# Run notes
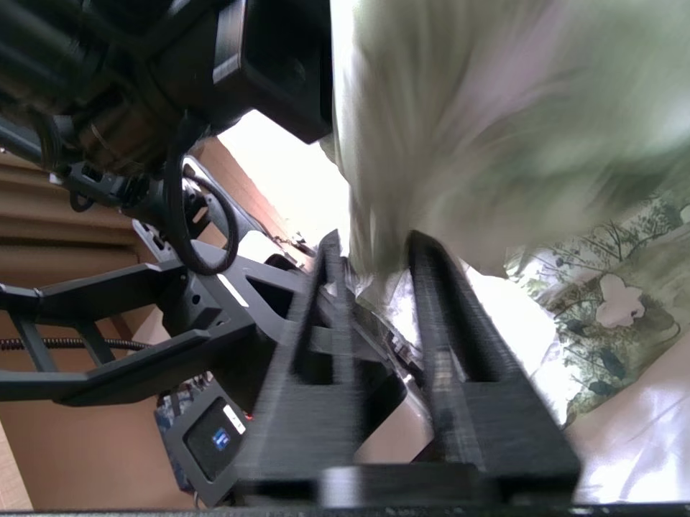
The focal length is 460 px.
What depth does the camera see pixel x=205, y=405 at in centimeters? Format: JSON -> {"value_cm": 59.4}
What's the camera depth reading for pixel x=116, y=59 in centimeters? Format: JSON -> {"value_cm": 19.9}
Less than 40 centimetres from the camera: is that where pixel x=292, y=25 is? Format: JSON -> {"value": true}
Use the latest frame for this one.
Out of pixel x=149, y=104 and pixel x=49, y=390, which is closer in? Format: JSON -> {"value": "pixel x=149, y=104"}
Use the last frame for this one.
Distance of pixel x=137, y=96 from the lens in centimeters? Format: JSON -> {"value_cm": 21.0}
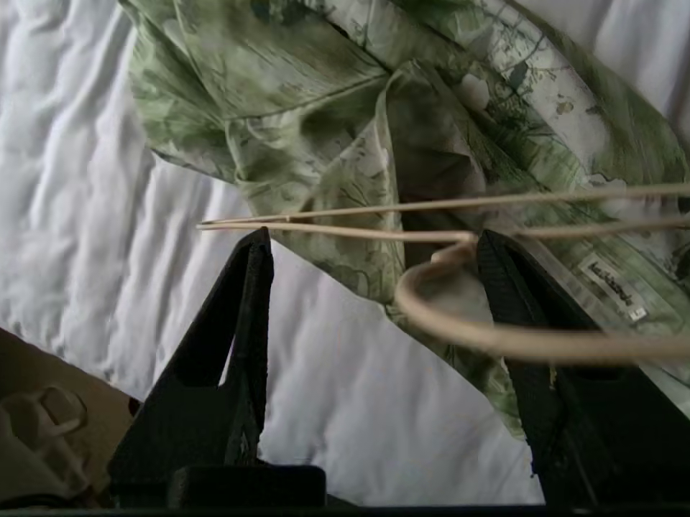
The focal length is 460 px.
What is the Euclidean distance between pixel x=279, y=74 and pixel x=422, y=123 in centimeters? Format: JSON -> {"value_cm": 11.2}
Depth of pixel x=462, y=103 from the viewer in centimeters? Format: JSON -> {"value_cm": 33.7}
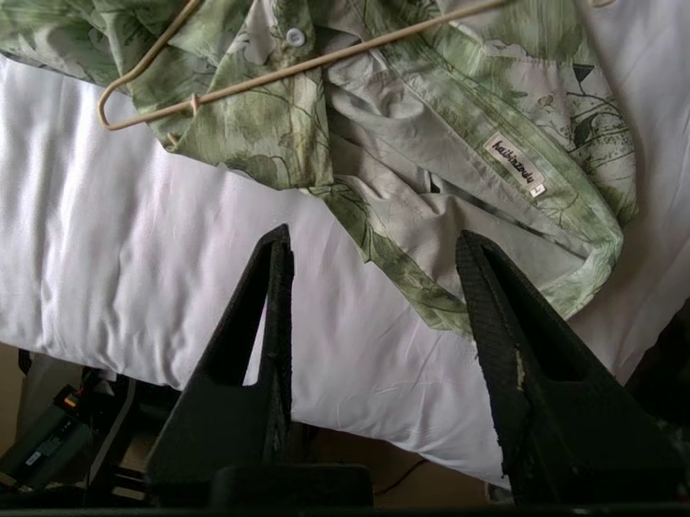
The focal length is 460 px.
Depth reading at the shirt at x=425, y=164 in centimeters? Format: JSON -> {"value_cm": 33.7}
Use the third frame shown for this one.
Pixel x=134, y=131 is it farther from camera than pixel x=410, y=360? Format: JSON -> {"value": false}
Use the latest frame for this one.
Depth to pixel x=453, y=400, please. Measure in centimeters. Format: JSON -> {"value_cm": 46.5}
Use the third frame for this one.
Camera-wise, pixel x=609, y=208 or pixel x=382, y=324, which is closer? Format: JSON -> {"value": "pixel x=609, y=208"}
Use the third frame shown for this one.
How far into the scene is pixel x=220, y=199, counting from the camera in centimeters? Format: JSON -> {"value_cm": 38.4}
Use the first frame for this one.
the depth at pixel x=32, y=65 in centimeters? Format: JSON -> {"value_cm": 18.9}
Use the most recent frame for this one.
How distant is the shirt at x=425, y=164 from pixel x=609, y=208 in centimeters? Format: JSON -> {"value_cm": 13.7}
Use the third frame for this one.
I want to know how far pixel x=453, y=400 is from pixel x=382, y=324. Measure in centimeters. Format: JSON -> {"value_cm": 11.9}
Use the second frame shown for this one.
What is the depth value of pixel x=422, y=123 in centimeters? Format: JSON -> {"value_cm": 33.2}
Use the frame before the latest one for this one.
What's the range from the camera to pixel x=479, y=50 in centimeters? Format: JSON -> {"value_cm": 33.1}
